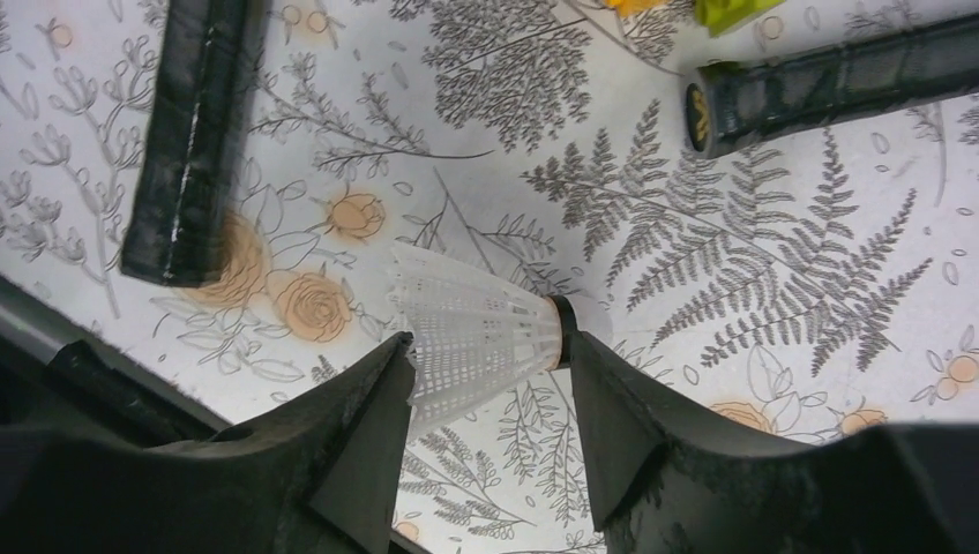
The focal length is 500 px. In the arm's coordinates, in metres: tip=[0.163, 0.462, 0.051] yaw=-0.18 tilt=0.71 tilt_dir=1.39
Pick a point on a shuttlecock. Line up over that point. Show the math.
Shuttlecock: at (487, 328)
Where the gripper would land: (491, 338)
Error right in the picture ≈ -0.001 m
Error up in the picture ≈ 0.003 m
Picture right, in the arm's axes = (cos(yaw), sin(yaw)) = (cos(-0.18), sin(-0.18)) = (0.984, -0.179)
Picture up, in the arm's axes = (-sin(yaw), cos(yaw)) = (0.179, 0.984)
Move = error right · picture right + error up · picture up = -0.001 · (0.984, -0.179) + 0.003 · (0.179, 0.984) = (0.000, 0.003) m
Target = tip + move = (0.163, 0.462) + (0.000, 0.003) = (0.163, 0.465) m
Length of the move = √(0.000² + 0.003²) = 0.003 m
Lined up before the move (within 0.02 m)? 0.003 < 0.02, so yes
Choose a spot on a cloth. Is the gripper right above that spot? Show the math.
Cloth: at (466, 121)
Where the gripper would land: (491, 338)
Error right in the picture ≈ -0.009 m
Error up in the picture ≈ 0.070 m
Picture right, in the arm's axes = (cos(yaw), sin(yaw)) = (cos(-0.18), sin(-0.18)) = (0.984, -0.179)
Picture up, in the arm's axes = (-sin(yaw), cos(yaw)) = (0.179, 0.984)
Move = error right · picture right + error up · picture up = -0.009 · (0.984, -0.179) + 0.070 · (0.179, 0.984) = (0.004, 0.070) m
Target = tip + move = (0.163, 0.462) + (0.004, 0.070) = (0.167, 0.532) m
Length of the move = √(0.004² + 0.070²) = 0.070 m
Lined up (within 0.02 m)? 0.070 ≥ 0.02, so no
